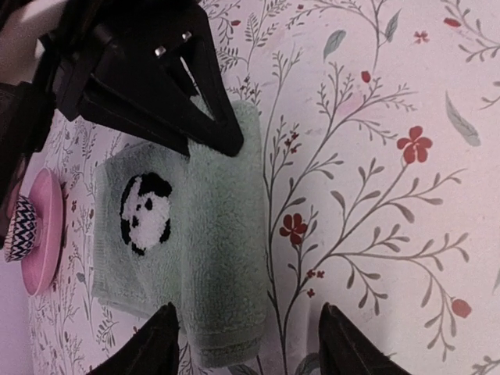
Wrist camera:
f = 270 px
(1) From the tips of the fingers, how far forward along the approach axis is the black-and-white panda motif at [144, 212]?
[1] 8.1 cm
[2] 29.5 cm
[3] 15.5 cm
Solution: [1] 8.1 cm
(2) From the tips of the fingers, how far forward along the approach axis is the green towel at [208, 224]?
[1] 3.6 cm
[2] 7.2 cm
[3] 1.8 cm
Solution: [1] 3.6 cm
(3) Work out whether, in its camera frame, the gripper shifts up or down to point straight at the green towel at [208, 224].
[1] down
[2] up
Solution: [2] up
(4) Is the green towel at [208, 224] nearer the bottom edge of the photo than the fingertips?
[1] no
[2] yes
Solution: [1] no
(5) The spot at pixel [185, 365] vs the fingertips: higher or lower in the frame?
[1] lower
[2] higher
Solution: [1] lower
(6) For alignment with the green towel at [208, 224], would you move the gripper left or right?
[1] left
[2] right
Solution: [1] left
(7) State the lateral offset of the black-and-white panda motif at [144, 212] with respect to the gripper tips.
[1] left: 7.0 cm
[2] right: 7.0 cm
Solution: [1] left: 7.0 cm
